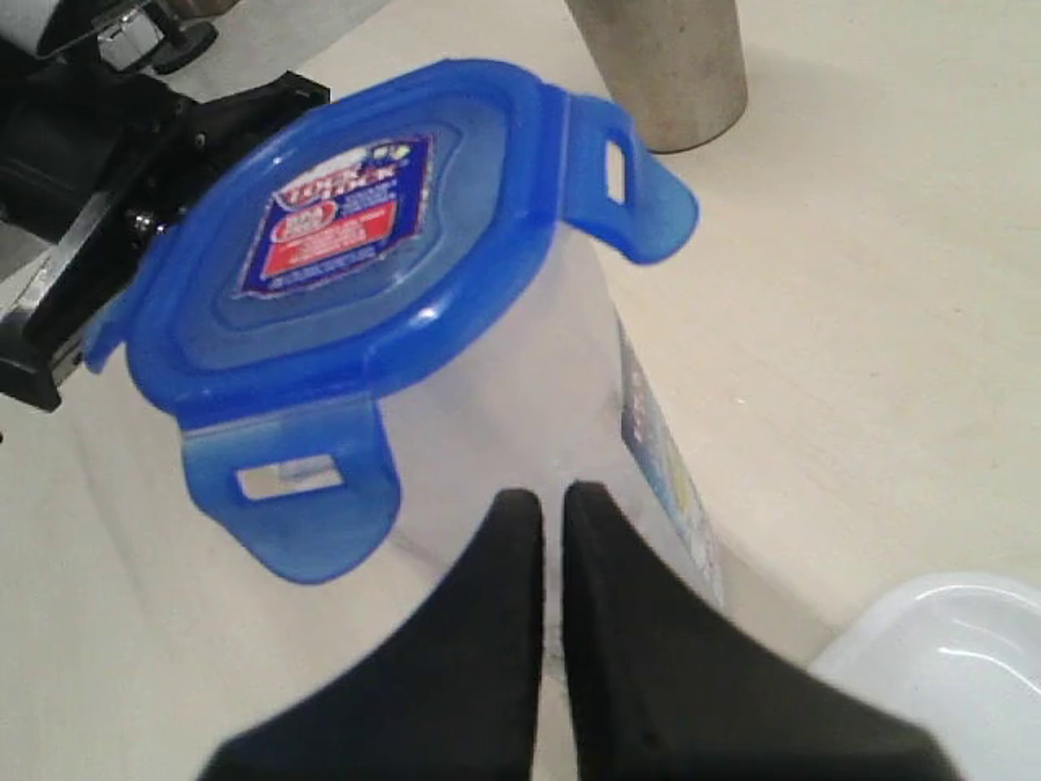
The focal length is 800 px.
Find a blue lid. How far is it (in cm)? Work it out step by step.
Position in the image: (378, 235)
Endpoints: (187, 470), (566, 95)
Apparent span = √((566 - 187)² + (470 - 95)²) = 533 px
True span ≈ 8.6 cm
Distance = focal length × true span / apparent span = 800 × 8.6 / 533 = 12.9 cm
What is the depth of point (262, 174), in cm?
16.6
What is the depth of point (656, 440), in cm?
19.0
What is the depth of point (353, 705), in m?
0.06
